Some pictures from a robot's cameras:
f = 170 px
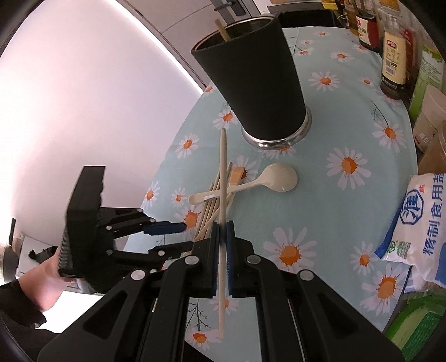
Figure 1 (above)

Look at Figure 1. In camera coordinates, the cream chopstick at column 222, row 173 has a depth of 135 millimetres.
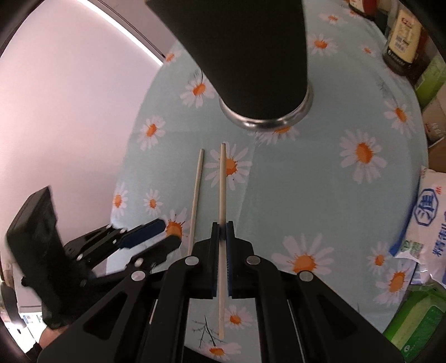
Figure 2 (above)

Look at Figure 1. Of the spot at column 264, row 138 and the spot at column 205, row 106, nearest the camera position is the spot at column 264, row 138.
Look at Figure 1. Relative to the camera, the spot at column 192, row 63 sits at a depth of 1306 millimetres.
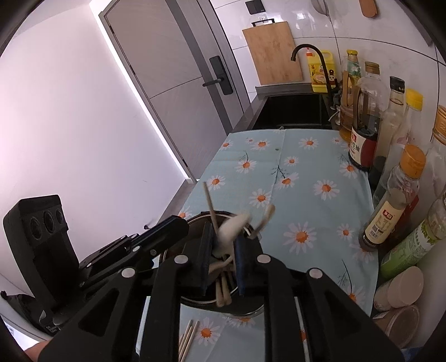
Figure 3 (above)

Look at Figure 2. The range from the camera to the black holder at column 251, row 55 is 88 millimetres.
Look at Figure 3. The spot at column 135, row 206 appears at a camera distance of 1443 millimetres.
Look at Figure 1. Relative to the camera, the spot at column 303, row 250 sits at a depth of 168 millimetres.
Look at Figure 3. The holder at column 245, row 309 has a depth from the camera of 188 millimetres.
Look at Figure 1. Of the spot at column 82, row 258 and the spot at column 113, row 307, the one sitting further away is the spot at column 82, row 258.
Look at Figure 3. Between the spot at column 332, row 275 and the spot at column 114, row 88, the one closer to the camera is the spot at column 332, row 275.
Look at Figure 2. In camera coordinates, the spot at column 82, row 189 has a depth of 1022 millimetres.
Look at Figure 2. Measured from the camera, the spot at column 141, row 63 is 1159 millimetres away.
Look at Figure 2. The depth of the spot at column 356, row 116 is 139 millimetres.
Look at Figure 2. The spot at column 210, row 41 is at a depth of 79 millimetres.
